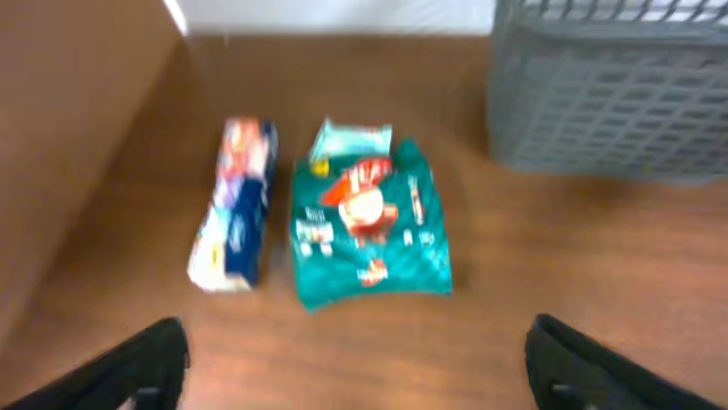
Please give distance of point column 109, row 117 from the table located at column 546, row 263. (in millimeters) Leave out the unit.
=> 749
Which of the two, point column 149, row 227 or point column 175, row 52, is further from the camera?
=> point column 175, row 52
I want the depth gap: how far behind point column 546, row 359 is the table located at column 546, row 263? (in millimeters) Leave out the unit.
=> 418
